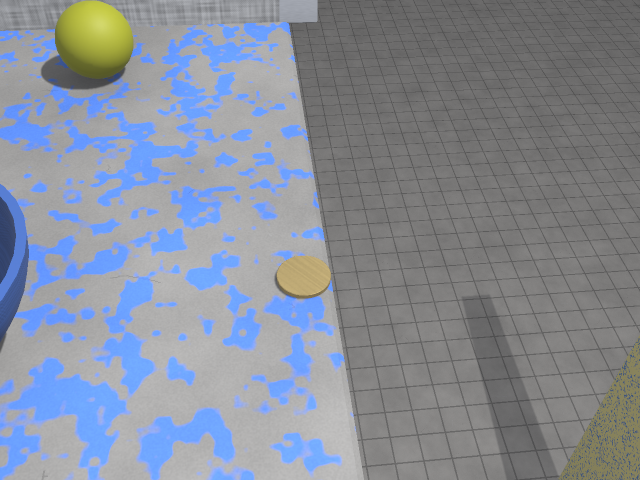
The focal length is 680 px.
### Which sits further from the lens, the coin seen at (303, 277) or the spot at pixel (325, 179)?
The spot at pixel (325, 179).

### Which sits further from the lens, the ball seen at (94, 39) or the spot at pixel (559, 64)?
The spot at pixel (559, 64).

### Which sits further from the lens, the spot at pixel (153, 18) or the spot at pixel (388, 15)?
The spot at pixel (388, 15).

